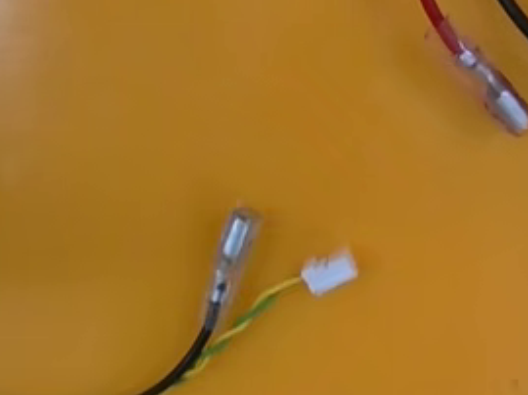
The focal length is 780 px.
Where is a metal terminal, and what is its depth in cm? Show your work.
Pixel: (239, 231)
Opposite edges: (213, 302), (247, 210)
Apparent size = √((247 − 213)² + (302 − 210)²) = 98 px
Actual size ≈ 1.7 cm
Distance = focal length × actual size / apparent size = 780 × 1.7 / 98 = 13.5 cm
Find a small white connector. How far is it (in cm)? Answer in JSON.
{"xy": [325, 274], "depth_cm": 13.3}
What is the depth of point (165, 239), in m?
0.138
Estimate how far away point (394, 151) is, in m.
0.129
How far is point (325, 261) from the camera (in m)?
0.135
